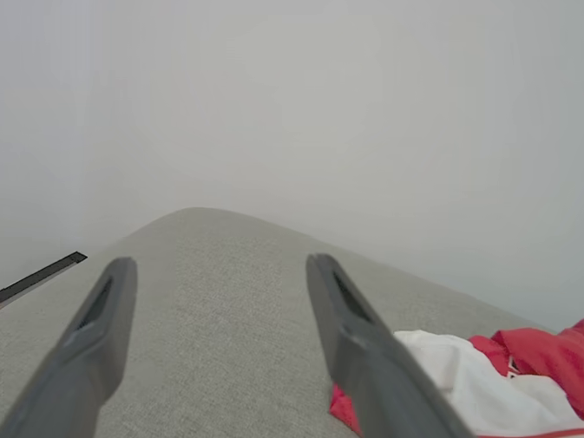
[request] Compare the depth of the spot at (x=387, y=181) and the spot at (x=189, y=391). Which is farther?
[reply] the spot at (x=387, y=181)
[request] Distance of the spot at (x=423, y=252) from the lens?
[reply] 0.674 m
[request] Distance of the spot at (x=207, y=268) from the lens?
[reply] 0.382 m
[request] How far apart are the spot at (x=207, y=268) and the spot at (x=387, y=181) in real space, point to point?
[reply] 0.348 m
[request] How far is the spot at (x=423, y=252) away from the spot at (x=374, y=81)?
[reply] 0.264 m
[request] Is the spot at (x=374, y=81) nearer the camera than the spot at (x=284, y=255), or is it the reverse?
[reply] the spot at (x=284, y=255)
